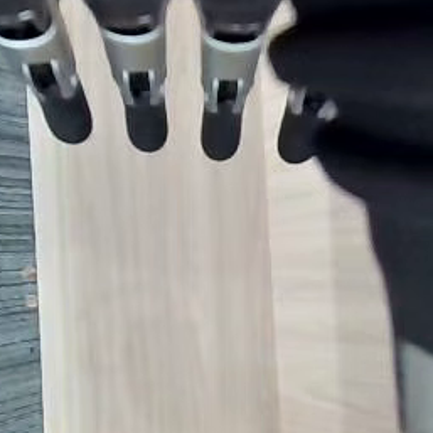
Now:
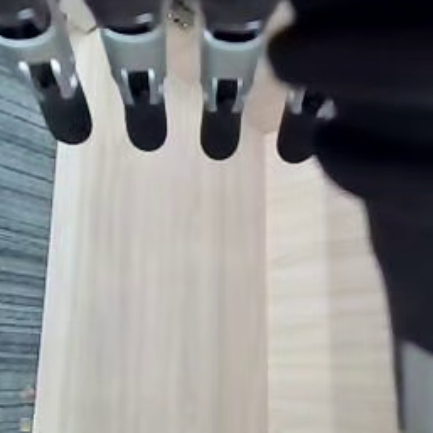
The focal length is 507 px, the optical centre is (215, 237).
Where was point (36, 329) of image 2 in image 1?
[27, 211]
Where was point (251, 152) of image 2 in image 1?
hidden
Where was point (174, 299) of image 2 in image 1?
[166, 173]
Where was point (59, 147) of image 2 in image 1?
hidden
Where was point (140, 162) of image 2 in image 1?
hidden
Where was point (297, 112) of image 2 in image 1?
on the gripper
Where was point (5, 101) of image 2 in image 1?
out of view
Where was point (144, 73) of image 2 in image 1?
on the gripper
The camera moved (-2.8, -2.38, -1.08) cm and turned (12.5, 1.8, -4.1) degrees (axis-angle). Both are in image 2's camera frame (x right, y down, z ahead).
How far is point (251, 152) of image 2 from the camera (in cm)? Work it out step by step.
Match in image 1: hidden, so can't triangulate
Depth ≈ 80.8 cm
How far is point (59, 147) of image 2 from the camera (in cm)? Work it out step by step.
Match in image 1: hidden, so can't triangulate
Depth ≈ 60.5 cm
